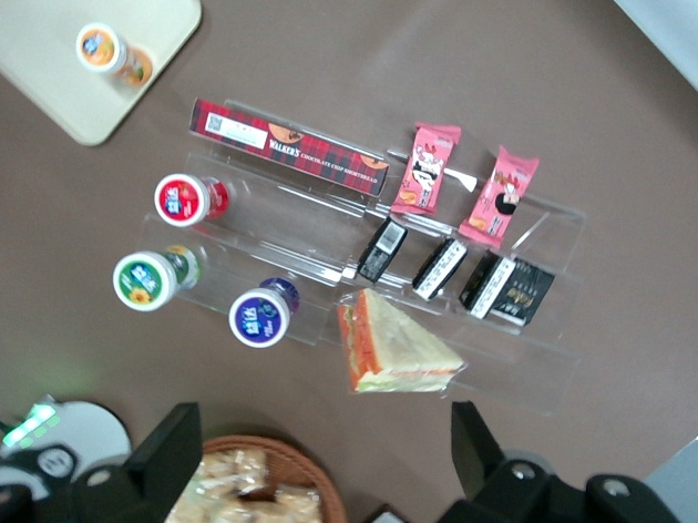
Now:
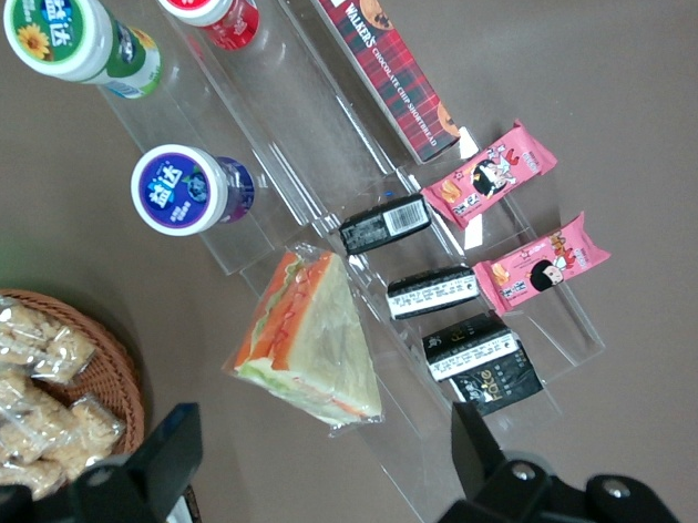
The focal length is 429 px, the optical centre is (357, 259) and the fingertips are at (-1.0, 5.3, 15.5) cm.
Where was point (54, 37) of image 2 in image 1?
[147, 287]
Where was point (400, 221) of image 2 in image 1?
[389, 241]
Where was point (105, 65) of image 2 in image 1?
[176, 281]
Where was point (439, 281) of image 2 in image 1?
[438, 259]
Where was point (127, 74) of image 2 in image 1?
[185, 275]
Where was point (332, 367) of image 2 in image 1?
[408, 353]
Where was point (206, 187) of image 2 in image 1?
[273, 306]
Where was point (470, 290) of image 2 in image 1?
[460, 251]
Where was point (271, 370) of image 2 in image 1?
[375, 376]
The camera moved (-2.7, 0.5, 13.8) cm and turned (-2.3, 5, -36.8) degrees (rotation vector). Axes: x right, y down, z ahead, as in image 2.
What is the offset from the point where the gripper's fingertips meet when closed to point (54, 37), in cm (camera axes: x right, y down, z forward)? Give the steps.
Same point in image 1: (147, 287)
Lens distortion: small
Corrected for the turn = (147, 287) rotated by (2.3, -5, 36.8) degrees = (132, 122)
Parallax in y = 122 − 37 = 85 px
Pixels from centre = 122 − 259 = -137 px
Depth = (focal length × move down − pixels from centre × move ahead) ÷ parallax = (429 × 0.5 − (-137) × 13.8) ÷ 85 = (214.5 − (-1890.6)) ÷ 85 = 2105.1 ÷ 85 = 24.8 cm
Right of the camera ≈ -17.7 cm
Down from the camera ≈ -13.1 cm
From the fingertips = (right, down, depth) − fingertips = (-17.7, -13.1, 24.8) − (-1.0, 5.3, 15.5) = (-16.7, -18.4, 9.3) cm
Is that point where the fingertips would close? no
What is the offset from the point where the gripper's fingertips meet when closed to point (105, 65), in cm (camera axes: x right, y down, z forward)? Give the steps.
Same point in image 1: (176, 281)
Lens distortion: small
Corrected for the turn = (176, 281) rotated by (2.3, -5, 36.8) degrees = (161, 136)
Parallax in y = 136 − 65 = 71 px
Pixels from centre = 136 − 259 = -123 px
Depth = (focal length × move down − pixels from centre × move ahead) ÷ parallax = (429 × 0.5 − (-123) × 13.8) ÷ 71 = (214.5 − (-1697.4)) ÷ 71 = 1911.9 ÷ 71 = 26.9 cm
Right of the camera ≈ -16.0 cm
Down from the camera ≈ -12.4 cm
From the fingertips = (right, down, depth) − fingertips = (-16.0, -12.4, 26.9) − (-1.0, 5.3, 15.5) = (-15.0, -17.7, 11.4) cm
Is that point where the fingertips would close? no
